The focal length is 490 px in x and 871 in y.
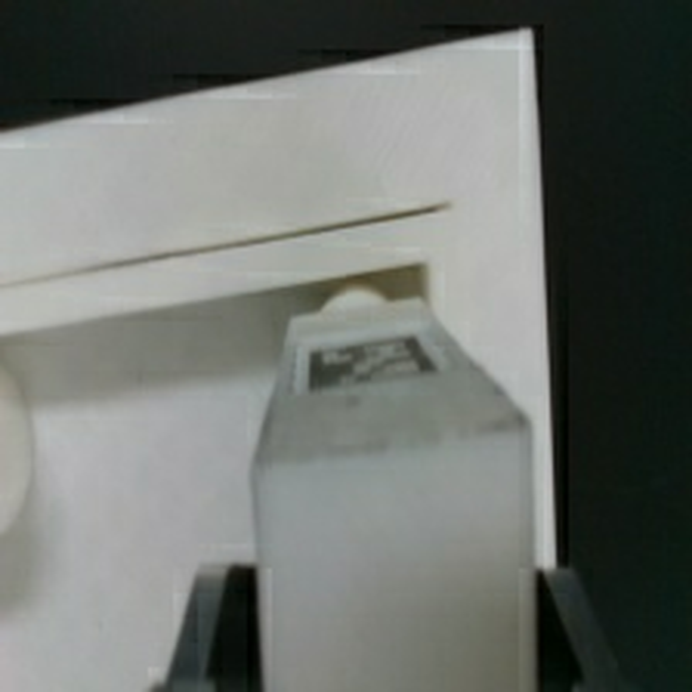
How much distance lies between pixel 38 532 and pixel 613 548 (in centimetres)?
17.3

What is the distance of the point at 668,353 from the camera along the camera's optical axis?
14.2cm

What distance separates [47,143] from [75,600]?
8.0 centimetres

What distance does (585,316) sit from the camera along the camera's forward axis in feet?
0.466

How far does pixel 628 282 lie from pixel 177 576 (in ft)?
0.464

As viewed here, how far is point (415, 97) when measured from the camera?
0.111 metres

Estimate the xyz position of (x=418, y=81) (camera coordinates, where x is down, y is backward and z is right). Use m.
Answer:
(-0.033, -0.111, 0.015)

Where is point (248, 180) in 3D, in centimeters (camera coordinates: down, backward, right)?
(-2.1, -11.4, -2.4)

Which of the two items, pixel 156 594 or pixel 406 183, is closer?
pixel 406 183

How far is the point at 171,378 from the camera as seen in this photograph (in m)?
0.144

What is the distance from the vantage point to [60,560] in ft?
0.489

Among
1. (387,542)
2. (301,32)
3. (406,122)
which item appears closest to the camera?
(387,542)

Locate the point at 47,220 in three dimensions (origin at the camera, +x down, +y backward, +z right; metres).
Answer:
(-0.016, -0.116, -0.072)

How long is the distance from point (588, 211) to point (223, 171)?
101mm

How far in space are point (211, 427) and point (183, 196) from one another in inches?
1.78

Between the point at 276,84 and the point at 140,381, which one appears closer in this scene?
the point at 276,84

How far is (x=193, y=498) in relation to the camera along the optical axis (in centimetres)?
14.6

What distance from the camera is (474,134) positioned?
0.111 meters

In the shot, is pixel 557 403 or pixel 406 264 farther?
pixel 557 403

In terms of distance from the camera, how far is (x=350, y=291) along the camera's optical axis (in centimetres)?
11.9

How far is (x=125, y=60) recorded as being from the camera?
5.56 inches

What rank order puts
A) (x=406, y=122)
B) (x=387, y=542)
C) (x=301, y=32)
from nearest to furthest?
1. (x=387, y=542)
2. (x=406, y=122)
3. (x=301, y=32)

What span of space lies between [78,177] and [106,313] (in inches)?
0.74
